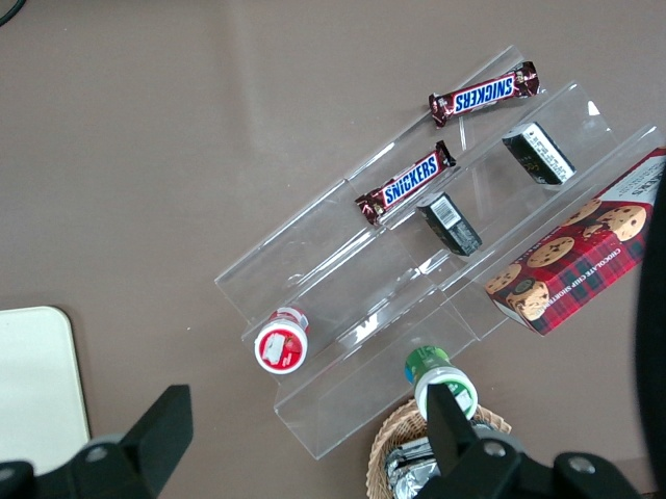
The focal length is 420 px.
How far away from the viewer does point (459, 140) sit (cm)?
Around 57.0 cm.
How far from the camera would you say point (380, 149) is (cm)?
Depth: 57.2 cm.
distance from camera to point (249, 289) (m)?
The camera is 0.584 m from point (249, 289).
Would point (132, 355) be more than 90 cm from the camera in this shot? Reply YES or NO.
NO.
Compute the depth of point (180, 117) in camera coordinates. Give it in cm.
Point (180, 117) sits about 56.1 cm away.
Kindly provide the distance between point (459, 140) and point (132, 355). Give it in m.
Around 0.551 m, point to point.
